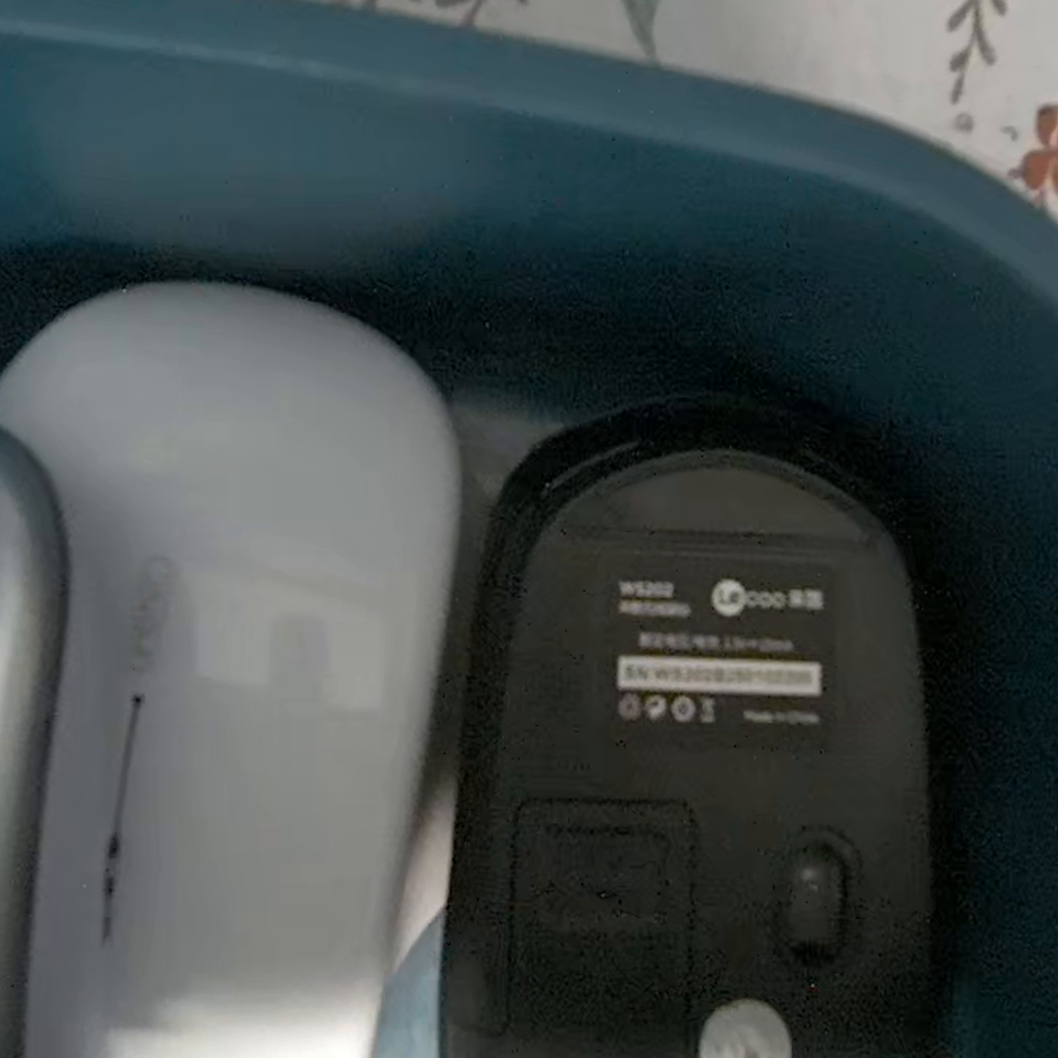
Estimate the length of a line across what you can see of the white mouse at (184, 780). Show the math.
Real size ≈ 3.7 cm
Edge pixels: (45, 789), (422, 767)
Size in the image = √((422 - 45)² + (789 - 767)²) = 378 px
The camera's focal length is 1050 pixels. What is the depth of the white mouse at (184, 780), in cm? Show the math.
Distance from the camera = focal length × real size / size in the image = 1050 × 3.7 / 378 = 10.3 cm
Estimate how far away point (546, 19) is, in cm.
14.2
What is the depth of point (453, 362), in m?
0.14
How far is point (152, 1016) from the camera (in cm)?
10.8
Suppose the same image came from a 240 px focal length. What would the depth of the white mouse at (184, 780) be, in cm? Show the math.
Distance from the camera = focal length × real size / size in the image = 240 × 3.7 / 378 = 2.3 cm
